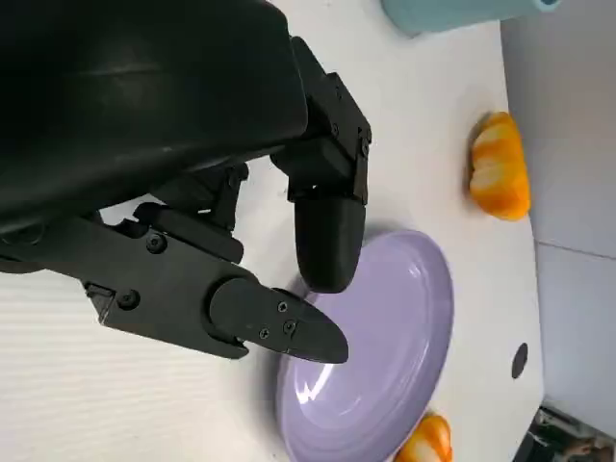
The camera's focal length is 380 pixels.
Prompt: For the log: distance between the spot at 535,382 and the plate located at 384,366, in millimetres? A rough figure will do. Digits only.
Response: 473

Prompt: I need to know which of the spot at 274,223 and the spot at 564,40 is farther from the camera.
Response: spot at 564,40

Prompt: What's the depth to the plate located at 384,366, in millimetres? A rough figure will do. Digits only.
Response: 333

Prompt: Could you figure out which of the spot at 265,194 and the spot at 518,397 is farther away?
Response: spot at 518,397

Prompt: How far off is the spot at 581,184 from the spot at 274,223, in millimetres? A rough figure will do. Digits only.
Response: 404

Prompt: Next, the distance between the spot at 518,397 and the spot at 265,194. Report lengths in millimetres. A rough figure will do. Digits only.
Response: 594

Prompt: Along the viewing direction, how far away is the spot at 581,184, in millimetres? A rough figure will do. Digits only.
Response: 444

